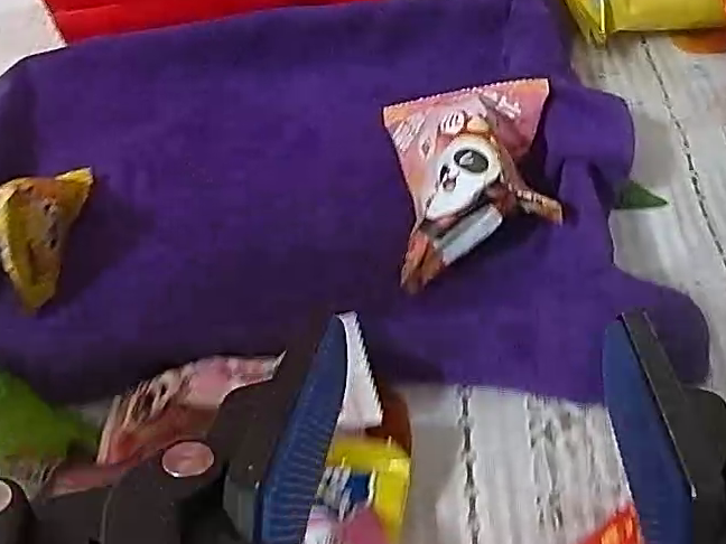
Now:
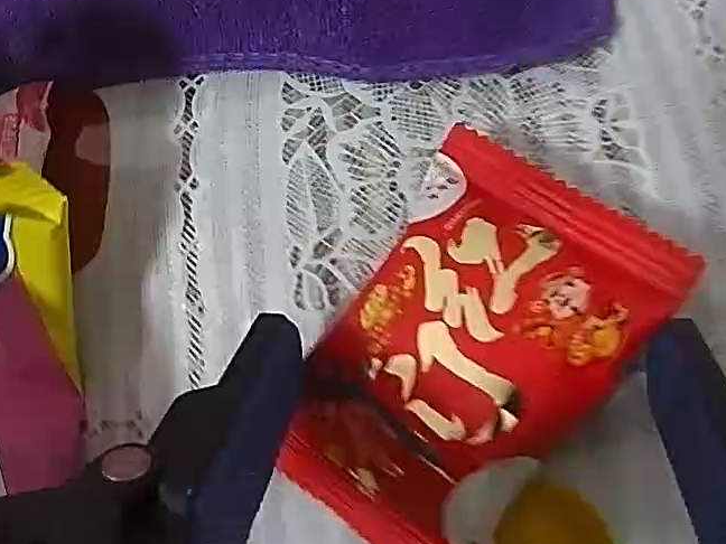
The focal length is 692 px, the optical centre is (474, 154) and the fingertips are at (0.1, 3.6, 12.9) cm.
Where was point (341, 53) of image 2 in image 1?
[565, 388]
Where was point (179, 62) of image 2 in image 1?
[460, 379]
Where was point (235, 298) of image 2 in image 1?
[502, 525]
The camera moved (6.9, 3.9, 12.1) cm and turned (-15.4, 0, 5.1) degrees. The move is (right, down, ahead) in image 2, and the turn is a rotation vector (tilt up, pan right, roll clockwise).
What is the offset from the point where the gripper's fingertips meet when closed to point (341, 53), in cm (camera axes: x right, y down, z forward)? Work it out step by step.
In image 1: (565, 388)
Lens distortion: small
Corrected for the turn = (565, 388) rotated by (15.4, 0, -5.1) degrees = (572, 186)
Disparity in x = 572 − 341 = 231 px
Pixels from centre = 572 − 474 = 98 px
Depth = (focal length × move right − pixels from centre × move ahead) ÷ disparity = (692 × 6.9 − 98 × 12.1) ÷ 231 = (4774.8 − 1185.8) ÷ 231 = 3589 ÷ 231 = 15.5 cm
Right of the camera = (x − centre x) × depth ÷ focal length = (341 − 474) × 15.5 ÷ 692 = -3.0 cm
Down from the camera = (y − centre y) × depth ÷ focal length = (53 − 154) × 15.5 ÷ 692 = -2.3 cm
Offset = (right, down, depth) − fingertips = (-3.0, -2.3, 15.5) − (0.1, 3.6, 12.9) = (-3.1, -5.9, 2.6) cm
Between the fingers? no
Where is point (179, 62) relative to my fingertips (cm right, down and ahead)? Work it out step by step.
In image 1: (460, 379)
Lens distortion: too large to triangulate
Estimated depth ≈ 15.3 cm
Right of the camera ≈ -7.0 cm
Down from the camera ≈ -2.2 cm
Offset = (right, down, depth) − fingertips = (-7.0, -2.2, 15.3) − (0.1, 3.6, 12.9) = (-7.1, -5.8, 2.4) cm
Between the fingers? no
